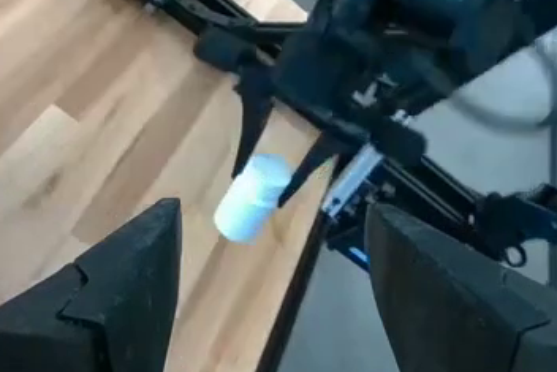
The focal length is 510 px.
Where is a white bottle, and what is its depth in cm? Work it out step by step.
Position in the image: (247, 206)
Edge pixels: (225, 237), (280, 157)
Apparent span = √((280 − 225)² + (237 − 157)²) = 97 px
Real span ≈ 8.3 cm
Depth = focal length × real span / apparent span = 510 × 8.3 / 97 = 43.6 cm
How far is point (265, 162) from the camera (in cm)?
41.7
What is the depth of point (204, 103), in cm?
62.1
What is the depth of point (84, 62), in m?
0.566
